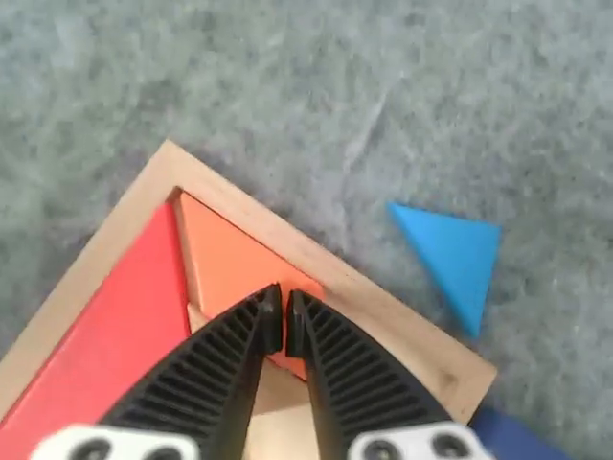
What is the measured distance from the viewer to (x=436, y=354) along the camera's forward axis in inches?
5.14

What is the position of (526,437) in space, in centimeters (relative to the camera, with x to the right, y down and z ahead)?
(6.3, 6.2, 12.9)

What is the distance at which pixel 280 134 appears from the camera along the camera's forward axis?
0.135 meters

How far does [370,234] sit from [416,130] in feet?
0.120

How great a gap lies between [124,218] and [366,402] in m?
0.086

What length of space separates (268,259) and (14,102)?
0.091m

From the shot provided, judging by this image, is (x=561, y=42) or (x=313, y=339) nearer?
(x=313, y=339)

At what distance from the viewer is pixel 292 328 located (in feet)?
0.380

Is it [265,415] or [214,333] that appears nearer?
[214,333]

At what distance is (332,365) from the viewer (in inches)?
3.79

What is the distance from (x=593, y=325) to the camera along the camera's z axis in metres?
0.142

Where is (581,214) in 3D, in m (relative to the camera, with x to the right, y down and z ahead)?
(0.088, -0.005, 0.143)

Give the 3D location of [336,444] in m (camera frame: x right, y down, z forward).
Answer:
(0.004, 0.040, 0.081)

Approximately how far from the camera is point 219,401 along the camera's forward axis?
3.39 inches

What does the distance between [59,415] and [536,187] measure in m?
0.160

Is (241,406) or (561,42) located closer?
(241,406)

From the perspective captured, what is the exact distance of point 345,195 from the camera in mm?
136

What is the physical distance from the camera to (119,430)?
75 millimetres

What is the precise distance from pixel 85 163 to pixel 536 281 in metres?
0.147

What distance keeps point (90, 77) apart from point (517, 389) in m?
0.166

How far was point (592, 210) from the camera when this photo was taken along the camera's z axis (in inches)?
5.64
